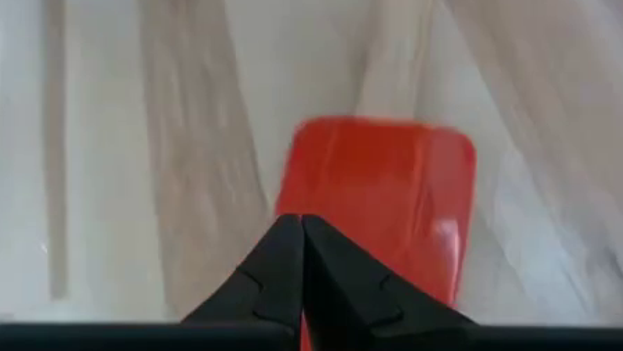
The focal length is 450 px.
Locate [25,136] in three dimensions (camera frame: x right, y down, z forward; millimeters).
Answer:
(-143, -19, 210)

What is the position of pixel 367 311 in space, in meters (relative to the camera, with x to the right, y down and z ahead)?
(0.007, 0.018, 0.063)

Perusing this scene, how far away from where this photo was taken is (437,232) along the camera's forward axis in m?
0.143

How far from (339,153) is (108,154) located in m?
0.107

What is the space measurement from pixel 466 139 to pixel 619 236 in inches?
1.98

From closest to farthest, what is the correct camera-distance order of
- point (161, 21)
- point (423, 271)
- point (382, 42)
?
point (423, 271) < point (382, 42) < point (161, 21)

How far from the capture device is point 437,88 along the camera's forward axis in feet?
0.561

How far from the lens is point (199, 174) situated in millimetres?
182

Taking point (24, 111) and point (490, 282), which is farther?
point (24, 111)

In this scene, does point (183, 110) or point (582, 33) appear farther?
point (183, 110)

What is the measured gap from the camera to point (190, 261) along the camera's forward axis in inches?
6.69

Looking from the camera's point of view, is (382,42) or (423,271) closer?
(423,271)

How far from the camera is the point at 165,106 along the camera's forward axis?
197mm

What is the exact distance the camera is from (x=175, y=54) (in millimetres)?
205

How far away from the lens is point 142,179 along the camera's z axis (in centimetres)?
18.7

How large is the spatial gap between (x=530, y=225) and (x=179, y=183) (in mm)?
127

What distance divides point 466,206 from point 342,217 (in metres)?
0.039

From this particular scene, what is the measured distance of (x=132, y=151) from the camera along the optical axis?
193 mm

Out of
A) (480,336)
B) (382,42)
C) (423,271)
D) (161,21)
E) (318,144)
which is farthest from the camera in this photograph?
(161,21)

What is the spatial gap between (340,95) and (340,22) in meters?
0.034

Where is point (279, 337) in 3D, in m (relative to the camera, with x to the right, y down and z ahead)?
(-0.003, 0.012, 0.035)

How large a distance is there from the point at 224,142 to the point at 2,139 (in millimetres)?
126

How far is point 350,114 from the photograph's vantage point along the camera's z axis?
175 mm
